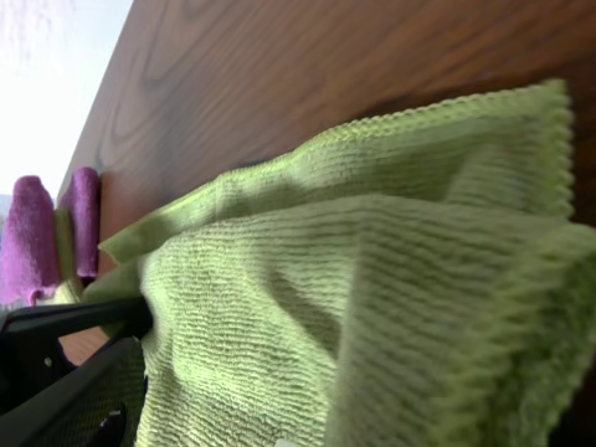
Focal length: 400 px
Please determine how far apart the bunched cloth at column 378, row 260 and the surface at column 468, row 152 are. In inches, please. 1.2
Looking at this photo, is the surface at column 302, row 88 farther from the camera than the bunched cloth at column 378, row 260? Write 1 for yes and 0 for no. 1
Less than 4 inches from the camera: is that where the surface at column 484, row 417 is? Write 1 for yes and 0 for no. 1
Please identify which of the surface at column 36, row 231 and the surface at column 468, row 152 is nearest the camera. surface at column 468, row 152
I want to know how far the surface at column 394, row 298 is from the camera. In inches, please. 3.0
